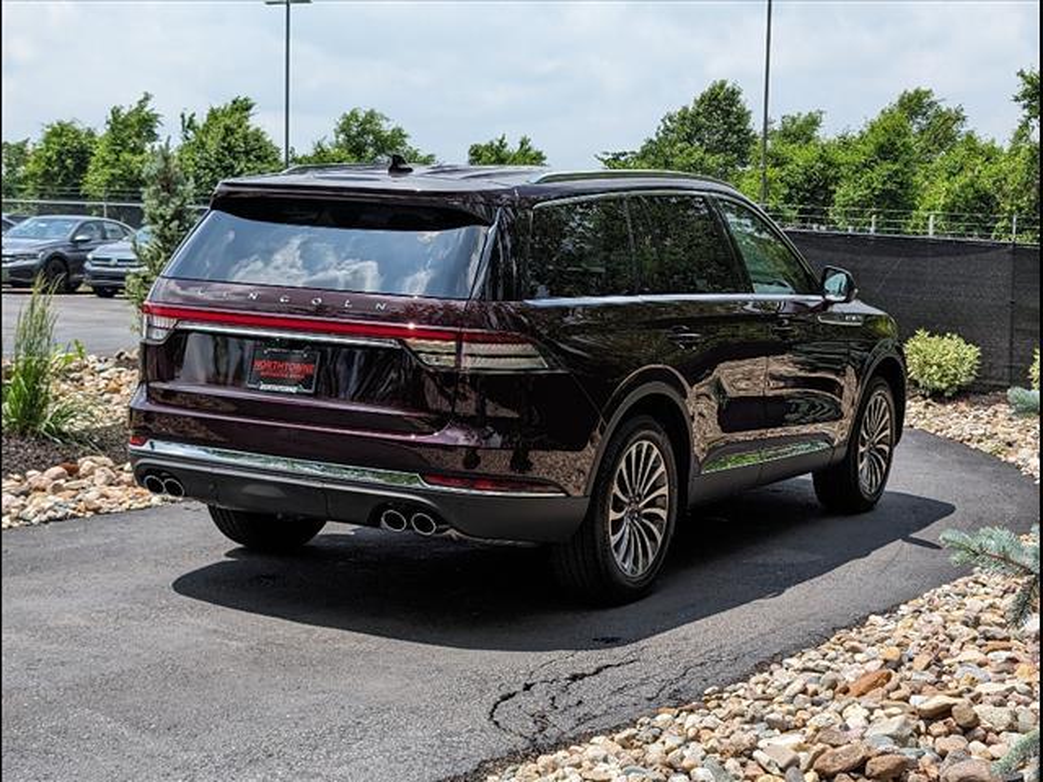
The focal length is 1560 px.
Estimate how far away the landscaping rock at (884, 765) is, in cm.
444.9
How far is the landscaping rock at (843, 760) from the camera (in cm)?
456.2
